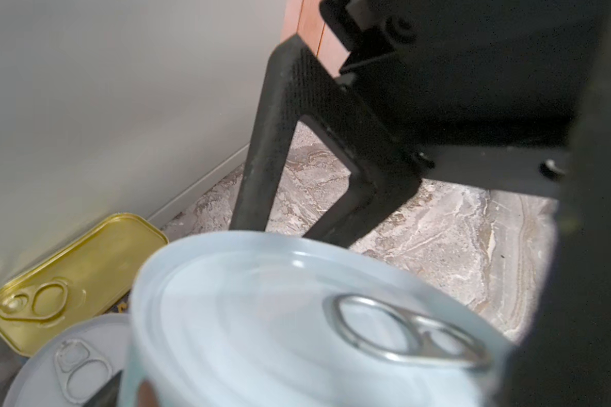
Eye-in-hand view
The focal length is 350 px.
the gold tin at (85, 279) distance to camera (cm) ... 22
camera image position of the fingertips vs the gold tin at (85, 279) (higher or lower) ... lower
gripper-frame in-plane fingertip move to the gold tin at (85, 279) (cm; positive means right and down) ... (-12, 6)
